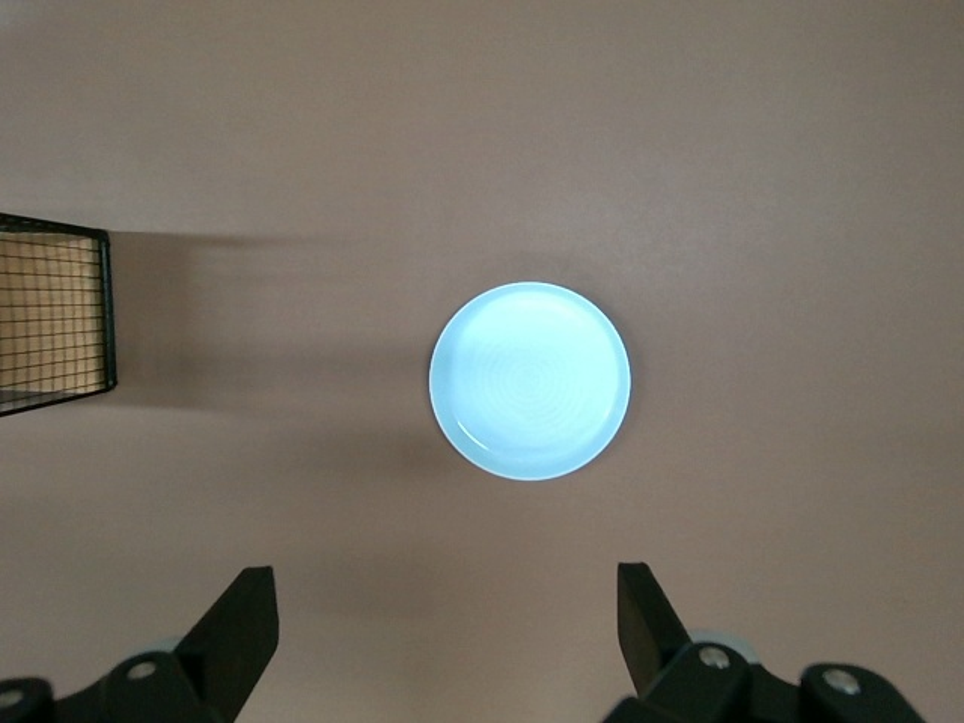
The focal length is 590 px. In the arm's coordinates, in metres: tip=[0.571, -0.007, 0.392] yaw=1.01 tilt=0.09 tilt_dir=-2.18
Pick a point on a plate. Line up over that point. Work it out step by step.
Plate: at (530, 362)
Spot straight below the gripper: (508, 380)
Error right in the image ~ 0.021 m
Error up in the image ~ 0.018 m
Image right, in the arm's axes = (cos(yaw), sin(yaw)) = (cos(1.01), sin(1.01)) = (0.532, 0.847)
Image up, in the arm's axes = (-sin(yaw), cos(yaw)) = (-0.847, 0.532)
Move = error right * image right + error up * image up = 0.021 * (0.532, 0.847) + 0.018 * (-0.847, 0.532) = (-0.004, 0.027) m
Target = tip + move = (0.571, -0.007) + (-0.004, 0.027) = (0.567, 0.020) m
Length of the move = sqrt((-0.004)**2 + 0.027**2) = 0.027 m
Lined up before moving (within 0.02 m)? 0.027 >= 0.02, so no
